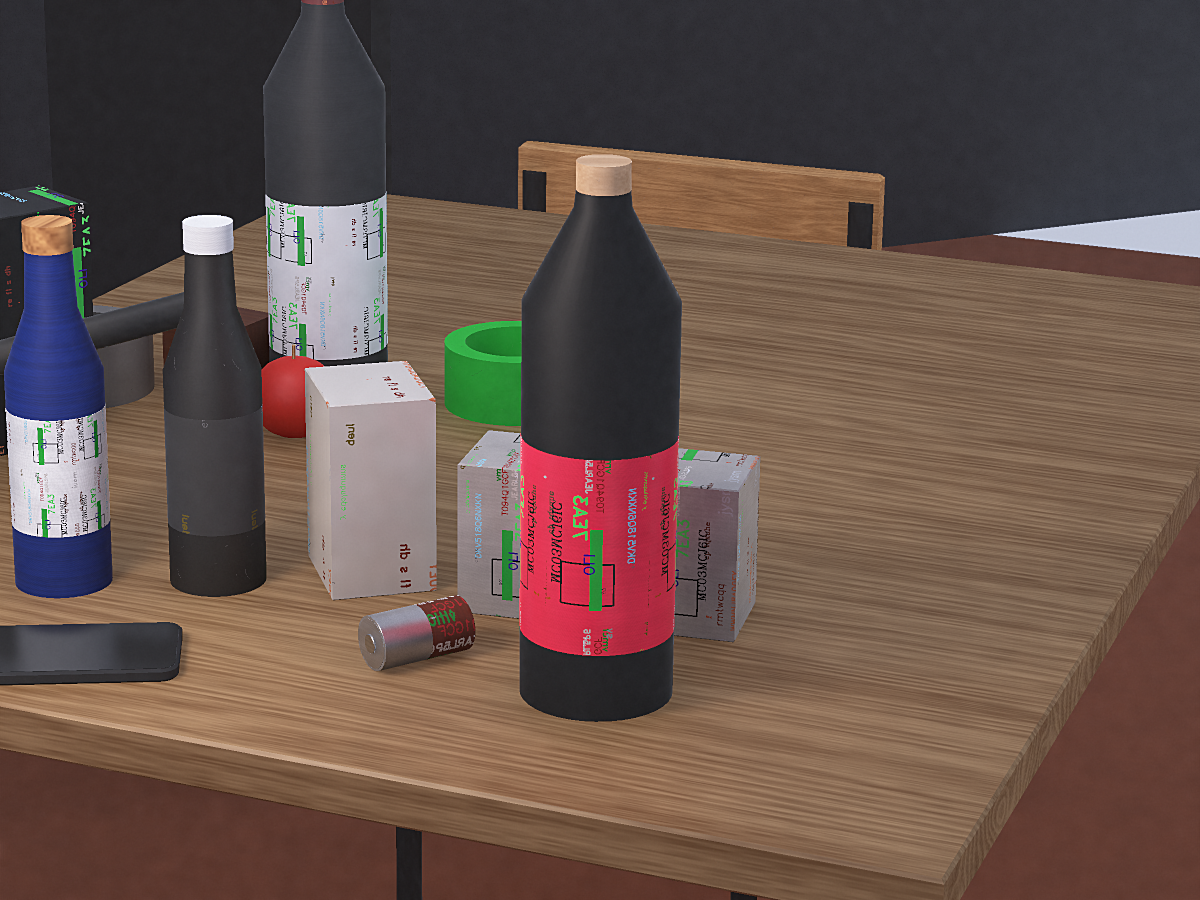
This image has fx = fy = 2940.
What is the depth value of the battery @ (416, 633) (feet)? Return JSON. -> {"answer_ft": 5.6}
How far off is the bottle @ (326, 194) from whoever took this picture (feet)? Return JSON. -> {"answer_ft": 6.9}
Which of these two is further from the camera: the spot at (149, 328), the spot at (638, 394)? Return JSON. -> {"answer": "spot at (149, 328)"}
Which has more distance from the camera: the spot at (681, 53) or the spot at (659, 434)? Return JSON. -> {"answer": "spot at (681, 53)"}
The spot at (99, 479) — depth (feet)? Return JSON. -> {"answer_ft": 5.9}
The spot at (685, 474) is how far from the camera (feet)? Return JSON. -> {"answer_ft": 5.7}
What's the range from the camera to the spot at (462, 602) (feet)? Return JSON. -> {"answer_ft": 5.7}
Work out how far the bottle @ (326, 194) is from the battery @ (416, 633). (Unit: feet) Return JSON. -> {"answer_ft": 1.7}
